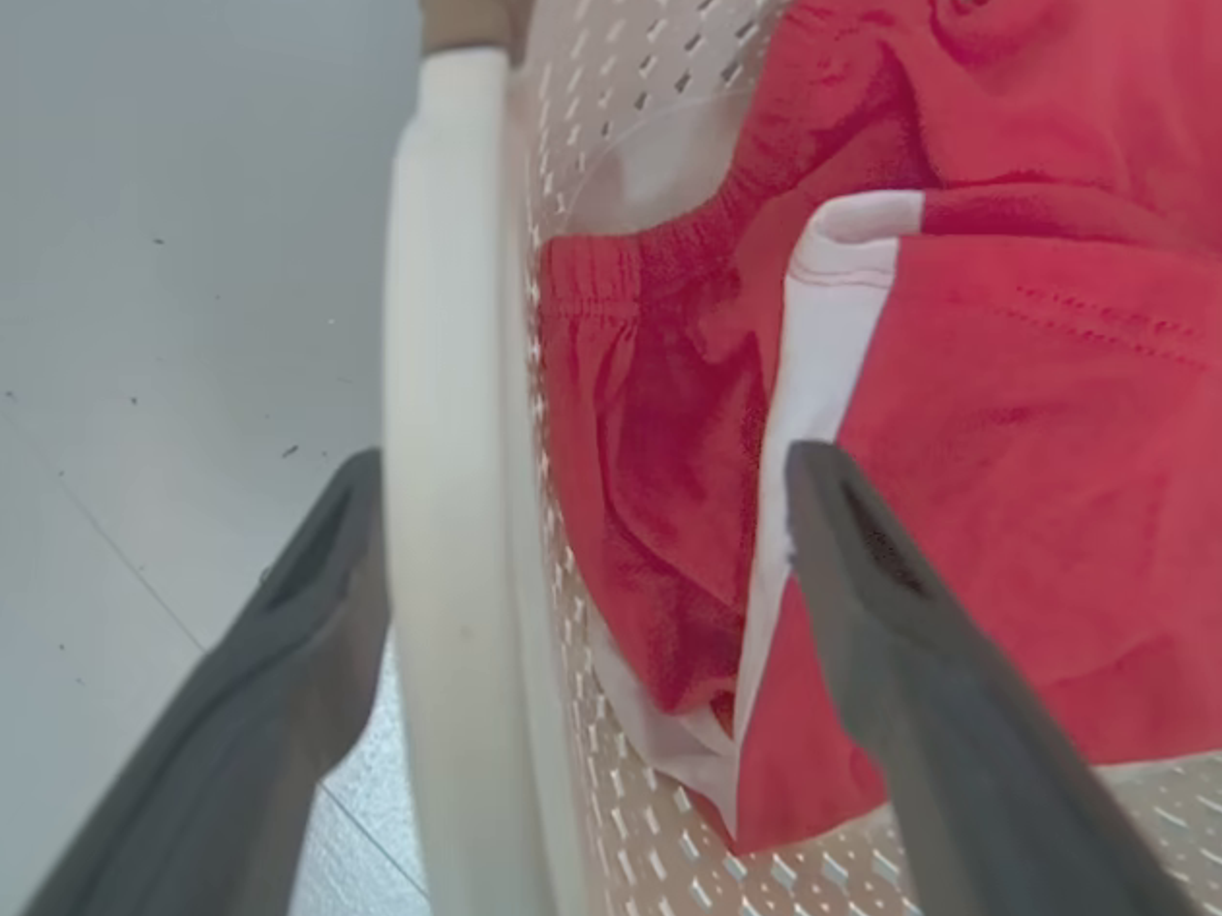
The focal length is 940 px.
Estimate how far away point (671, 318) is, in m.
0.210
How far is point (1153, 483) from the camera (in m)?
0.156
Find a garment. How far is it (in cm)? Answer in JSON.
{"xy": [1110, 250], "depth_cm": 15.5}
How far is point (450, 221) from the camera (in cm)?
7.4
